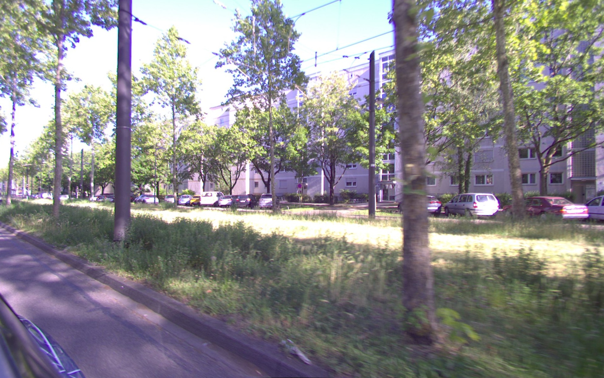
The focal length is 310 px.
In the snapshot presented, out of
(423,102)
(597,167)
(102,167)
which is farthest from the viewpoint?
(102,167)

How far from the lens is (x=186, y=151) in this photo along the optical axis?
163ft

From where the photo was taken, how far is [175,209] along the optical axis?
25.9 m

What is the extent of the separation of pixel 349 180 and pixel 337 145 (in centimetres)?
1768

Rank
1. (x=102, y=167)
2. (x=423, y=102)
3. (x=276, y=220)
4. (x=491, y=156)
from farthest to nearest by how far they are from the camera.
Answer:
(x=102, y=167)
(x=491, y=156)
(x=276, y=220)
(x=423, y=102)

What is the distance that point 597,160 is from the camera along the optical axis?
2970cm

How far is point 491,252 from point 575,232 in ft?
12.8

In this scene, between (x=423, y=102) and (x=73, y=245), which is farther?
(x=73, y=245)

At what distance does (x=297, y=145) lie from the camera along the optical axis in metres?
31.9

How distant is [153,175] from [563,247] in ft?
166

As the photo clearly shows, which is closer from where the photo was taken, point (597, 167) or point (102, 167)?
point (597, 167)

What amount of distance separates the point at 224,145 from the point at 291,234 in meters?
30.5

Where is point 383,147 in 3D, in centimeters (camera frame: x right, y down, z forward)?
(821, -373, 2980)

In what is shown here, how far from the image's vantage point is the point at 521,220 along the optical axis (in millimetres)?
11308

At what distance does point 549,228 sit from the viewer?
9.91m

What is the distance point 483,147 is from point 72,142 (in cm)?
6278

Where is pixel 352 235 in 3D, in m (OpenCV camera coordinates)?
(1.76, 1.45, 9.98)

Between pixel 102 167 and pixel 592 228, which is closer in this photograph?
pixel 592 228

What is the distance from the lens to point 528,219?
10498 millimetres

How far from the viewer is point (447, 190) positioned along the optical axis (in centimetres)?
3960

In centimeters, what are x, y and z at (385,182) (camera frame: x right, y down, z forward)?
(1194, -74, 4235)

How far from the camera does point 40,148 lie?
70.1 meters

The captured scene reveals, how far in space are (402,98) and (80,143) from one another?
2559 inches
